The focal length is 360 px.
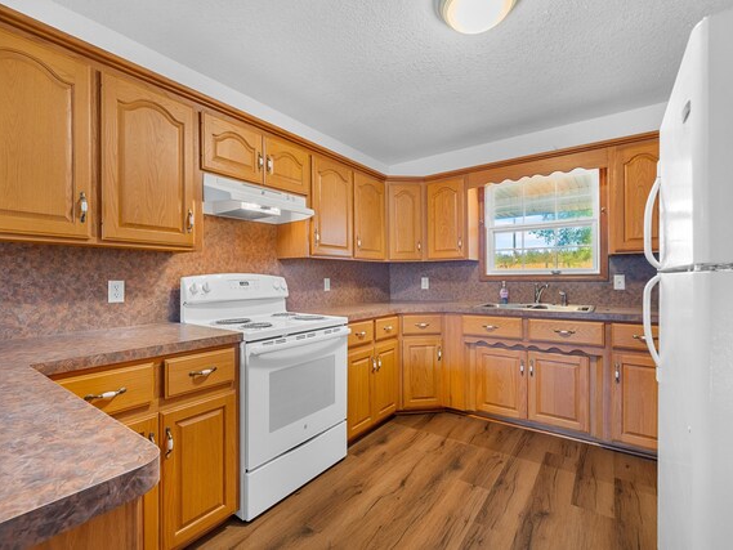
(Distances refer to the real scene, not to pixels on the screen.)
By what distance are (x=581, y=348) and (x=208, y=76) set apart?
2.96 meters

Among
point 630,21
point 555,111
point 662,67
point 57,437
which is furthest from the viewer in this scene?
point 555,111

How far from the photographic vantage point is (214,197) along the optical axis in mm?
1938

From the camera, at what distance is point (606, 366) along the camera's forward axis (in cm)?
235

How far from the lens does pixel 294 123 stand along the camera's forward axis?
9.33 feet

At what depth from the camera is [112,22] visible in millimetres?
1758

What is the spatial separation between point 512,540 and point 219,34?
275 cm

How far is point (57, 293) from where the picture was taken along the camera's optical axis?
1.64 metres

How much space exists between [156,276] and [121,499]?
5.81 feet

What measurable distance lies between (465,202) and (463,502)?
226 centimetres

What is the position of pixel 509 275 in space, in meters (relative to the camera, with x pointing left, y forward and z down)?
(-1.26, 3.22, 0.00)

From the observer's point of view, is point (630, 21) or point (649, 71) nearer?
point (630, 21)

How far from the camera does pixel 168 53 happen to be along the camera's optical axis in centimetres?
200

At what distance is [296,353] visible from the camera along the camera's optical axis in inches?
74.8

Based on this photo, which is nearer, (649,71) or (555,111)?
(649,71)

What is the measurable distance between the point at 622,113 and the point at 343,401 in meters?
2.88

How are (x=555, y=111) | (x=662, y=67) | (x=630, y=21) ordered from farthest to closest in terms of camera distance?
(x=555, y=111), (x=662, y=67), (x=630, y=21)

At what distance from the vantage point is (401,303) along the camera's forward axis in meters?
3.48

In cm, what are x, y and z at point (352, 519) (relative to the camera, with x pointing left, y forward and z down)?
(7, 172, 116)

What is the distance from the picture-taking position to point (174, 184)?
5.86 ft

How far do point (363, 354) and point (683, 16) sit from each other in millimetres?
2481

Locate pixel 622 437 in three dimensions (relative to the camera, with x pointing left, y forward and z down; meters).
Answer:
(-1.61, 2.29, 1.02)
